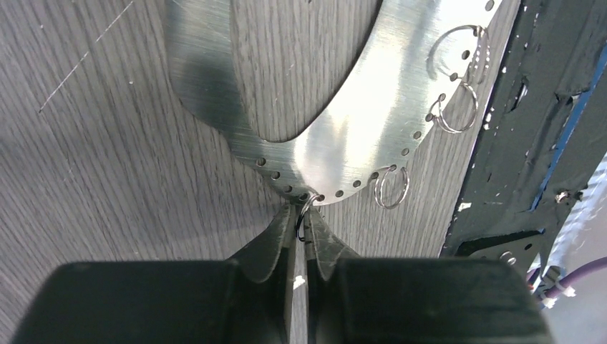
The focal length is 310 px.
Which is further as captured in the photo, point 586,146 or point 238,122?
point 586,146

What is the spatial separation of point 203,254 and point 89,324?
0.125 m

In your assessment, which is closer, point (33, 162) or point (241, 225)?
point (33, 162)

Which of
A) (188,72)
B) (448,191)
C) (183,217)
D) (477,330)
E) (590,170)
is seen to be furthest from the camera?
(590,170)

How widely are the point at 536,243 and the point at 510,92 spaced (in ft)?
0.433

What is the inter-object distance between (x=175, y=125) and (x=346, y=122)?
69 millimetres

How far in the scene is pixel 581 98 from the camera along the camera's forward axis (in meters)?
0.166

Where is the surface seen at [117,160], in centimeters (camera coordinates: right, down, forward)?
(-6.9, -0.5, 11.5)

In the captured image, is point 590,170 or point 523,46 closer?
point 523,46

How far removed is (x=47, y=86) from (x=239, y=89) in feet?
0.196

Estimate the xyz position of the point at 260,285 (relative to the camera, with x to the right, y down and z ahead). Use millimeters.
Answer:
(-6, 16, 44)

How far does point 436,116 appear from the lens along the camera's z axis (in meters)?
0.145

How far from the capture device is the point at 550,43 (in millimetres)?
143

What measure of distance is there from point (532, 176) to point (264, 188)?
0.547 ft

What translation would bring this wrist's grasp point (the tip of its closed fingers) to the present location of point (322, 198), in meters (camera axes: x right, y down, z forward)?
(0.012, -0.006, 0.002)

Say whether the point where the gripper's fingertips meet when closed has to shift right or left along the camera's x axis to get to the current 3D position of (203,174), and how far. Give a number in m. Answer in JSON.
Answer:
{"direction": "left", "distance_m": 0.039}

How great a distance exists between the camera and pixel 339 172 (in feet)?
0.480

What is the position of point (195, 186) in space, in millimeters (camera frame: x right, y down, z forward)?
(-45, 5, 130)

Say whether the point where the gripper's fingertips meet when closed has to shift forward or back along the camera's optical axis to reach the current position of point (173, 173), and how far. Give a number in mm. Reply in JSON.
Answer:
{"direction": "back", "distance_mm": 26}

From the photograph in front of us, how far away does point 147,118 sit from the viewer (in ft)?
0.361

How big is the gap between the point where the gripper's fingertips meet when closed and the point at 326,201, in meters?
0.015

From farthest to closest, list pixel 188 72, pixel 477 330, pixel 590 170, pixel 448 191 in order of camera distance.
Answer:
1. pixel 590 170
2. pixel 448 191
3. pixel 188 72
4. pixel 477 330

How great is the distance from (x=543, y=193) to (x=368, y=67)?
16.0 cm

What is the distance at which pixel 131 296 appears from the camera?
1.27 inches

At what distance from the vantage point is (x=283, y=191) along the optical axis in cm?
14.4

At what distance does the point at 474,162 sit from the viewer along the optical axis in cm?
17.0

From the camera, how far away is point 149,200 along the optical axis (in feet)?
0.417
